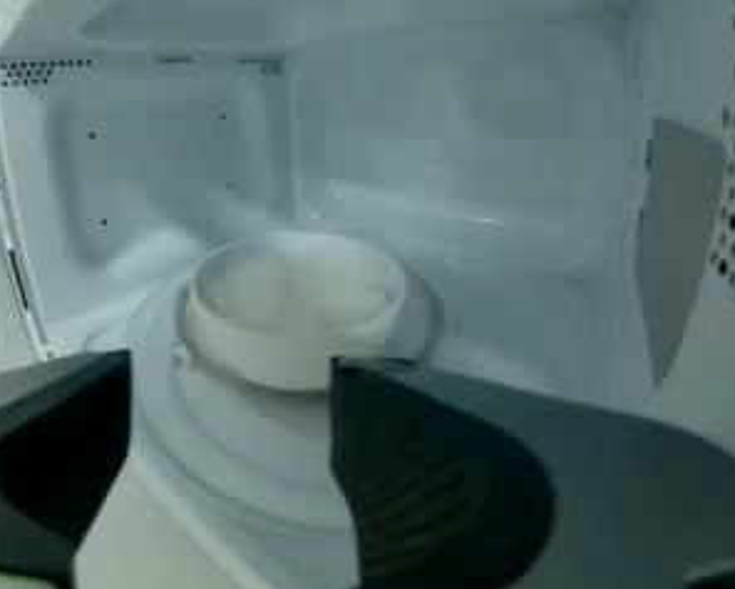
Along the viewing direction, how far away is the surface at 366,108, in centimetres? 30.0 cm
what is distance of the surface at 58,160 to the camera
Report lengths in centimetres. 15.9 cm
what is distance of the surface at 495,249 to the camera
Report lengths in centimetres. 29.6 cm
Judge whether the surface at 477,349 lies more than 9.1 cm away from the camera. yes
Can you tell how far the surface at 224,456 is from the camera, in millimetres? 140 mm
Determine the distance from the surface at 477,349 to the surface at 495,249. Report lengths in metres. 0.103 m
